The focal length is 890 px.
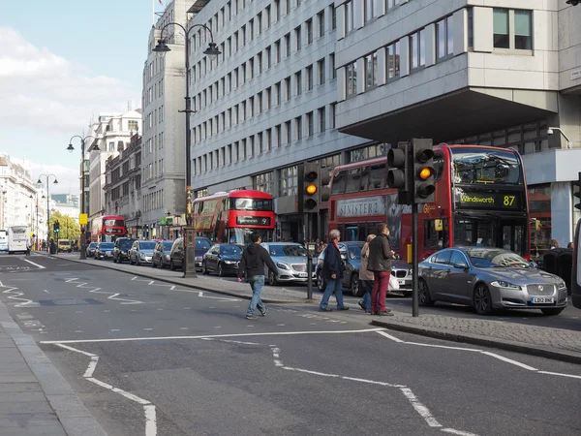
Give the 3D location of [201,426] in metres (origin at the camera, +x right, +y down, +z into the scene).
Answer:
(-0.72, 1.69, 7.22)

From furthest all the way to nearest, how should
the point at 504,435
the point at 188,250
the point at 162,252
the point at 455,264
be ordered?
the point at 162,252 > the point at 188,250 > the point at 455,264 > the point at 504,435

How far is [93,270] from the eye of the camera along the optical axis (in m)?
43.9

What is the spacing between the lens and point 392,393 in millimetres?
8586

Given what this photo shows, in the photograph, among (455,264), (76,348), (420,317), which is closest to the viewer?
(76,348)

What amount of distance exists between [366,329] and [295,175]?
42009mm

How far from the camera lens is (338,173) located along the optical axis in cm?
3194

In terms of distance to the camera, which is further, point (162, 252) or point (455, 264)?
point (162, 252)

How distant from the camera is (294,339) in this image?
13.6 m

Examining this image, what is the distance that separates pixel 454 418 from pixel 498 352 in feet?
15.1

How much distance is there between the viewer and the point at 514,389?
8.70 metres

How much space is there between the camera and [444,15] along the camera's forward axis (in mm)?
34188

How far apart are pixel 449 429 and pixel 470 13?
92.5 feet

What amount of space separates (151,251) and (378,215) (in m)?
28.8

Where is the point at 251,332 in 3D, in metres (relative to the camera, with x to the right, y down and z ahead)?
(-0.64, 1.88, 14.68)

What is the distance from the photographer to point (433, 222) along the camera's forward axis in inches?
969

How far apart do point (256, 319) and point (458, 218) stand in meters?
8.59

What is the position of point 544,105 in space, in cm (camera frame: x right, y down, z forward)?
(951, -422, 3347)

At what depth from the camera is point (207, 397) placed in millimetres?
8539

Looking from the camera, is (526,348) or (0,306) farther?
(0,306)

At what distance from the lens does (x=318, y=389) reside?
29.2ft

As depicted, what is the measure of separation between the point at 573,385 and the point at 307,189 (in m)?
11.5

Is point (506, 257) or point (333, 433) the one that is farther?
point (506, 257)
